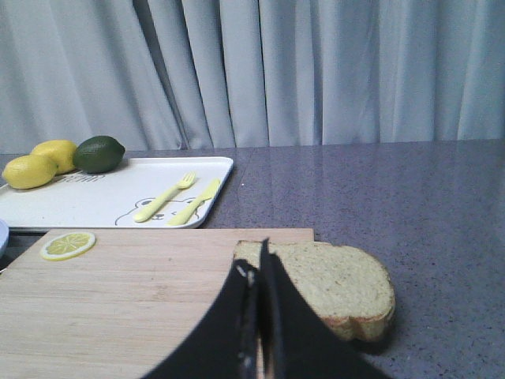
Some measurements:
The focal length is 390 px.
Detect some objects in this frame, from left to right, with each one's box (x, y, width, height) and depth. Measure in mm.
wooden cutting board: [0, 229, 313, 150]; 346 mm
white tray: [0, 157, 234, 74]; 611 mm
yellow lemon: [2, 155, 56, 35]; 646 mm
yellow lemon: [31, 140, 46, 34]; 710 mm
lemon slice: [40, 232, 56, 29]; 445 mm
yellow fork: [133, 171, 63, 52]; 641 mm
yellow knife: [166, 178, 55, 48]; 518 mm
bread slice: [234, 241, 161, 101]; 322 mm

